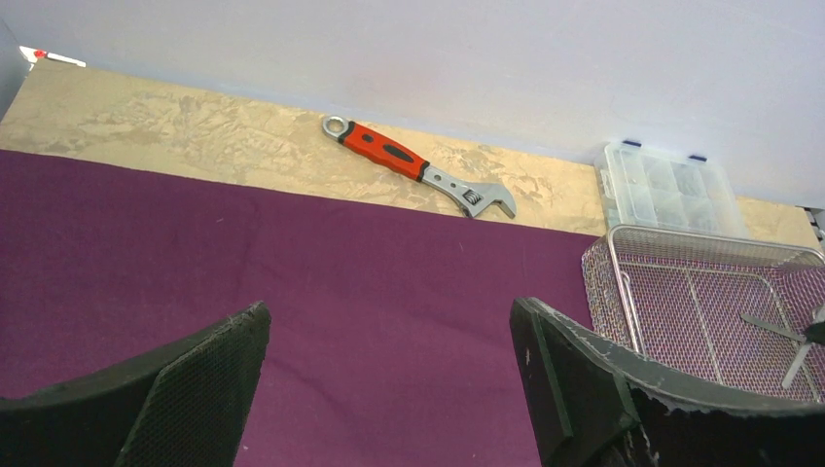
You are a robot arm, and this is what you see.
- the red-handled wrench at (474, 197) depth: 50.2 cm
- tool tip to the dark-purple cloth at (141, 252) along axis: 16.4 cm
